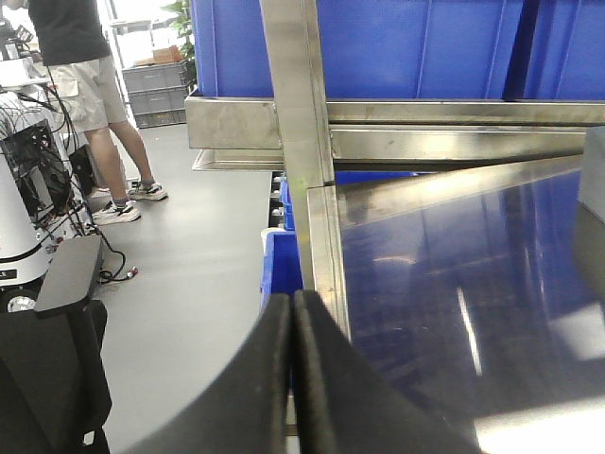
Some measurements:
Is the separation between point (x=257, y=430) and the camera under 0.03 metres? no
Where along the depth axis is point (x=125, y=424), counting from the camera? 1.27 metres
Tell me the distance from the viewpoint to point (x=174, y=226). 2.32 metres
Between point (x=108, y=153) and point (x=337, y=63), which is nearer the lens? point (x=337, y=63)
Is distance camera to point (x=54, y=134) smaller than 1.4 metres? no
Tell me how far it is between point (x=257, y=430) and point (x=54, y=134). 1.96 metres
